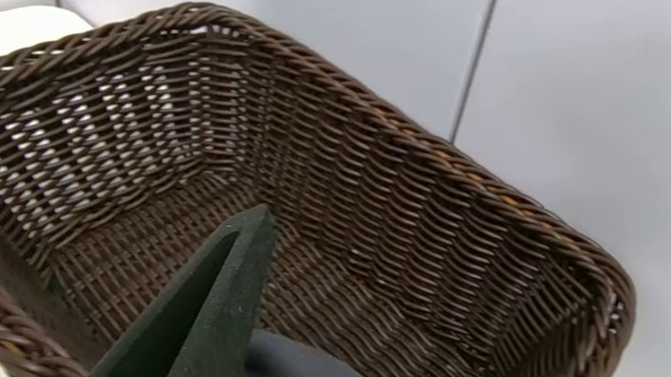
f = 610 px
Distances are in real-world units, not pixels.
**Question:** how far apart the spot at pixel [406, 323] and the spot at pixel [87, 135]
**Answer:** 21.4cm

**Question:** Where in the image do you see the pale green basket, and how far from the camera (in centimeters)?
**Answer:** Not in view

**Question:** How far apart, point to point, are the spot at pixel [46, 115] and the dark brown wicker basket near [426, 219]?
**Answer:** 21.2cm

